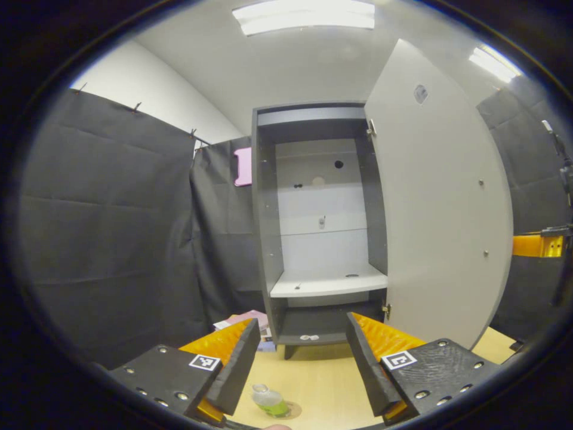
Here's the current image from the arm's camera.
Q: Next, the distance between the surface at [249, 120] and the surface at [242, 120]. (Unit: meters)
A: 0.12 m
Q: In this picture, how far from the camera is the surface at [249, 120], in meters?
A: 2.89 m
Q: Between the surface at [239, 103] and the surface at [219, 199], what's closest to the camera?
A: the surface at [219, 199]
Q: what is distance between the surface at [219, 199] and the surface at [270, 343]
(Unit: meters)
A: 1.03 m
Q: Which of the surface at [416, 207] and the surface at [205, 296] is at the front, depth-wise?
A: the surface at [416, 207]
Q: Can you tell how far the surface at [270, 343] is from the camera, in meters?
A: 0.62 m
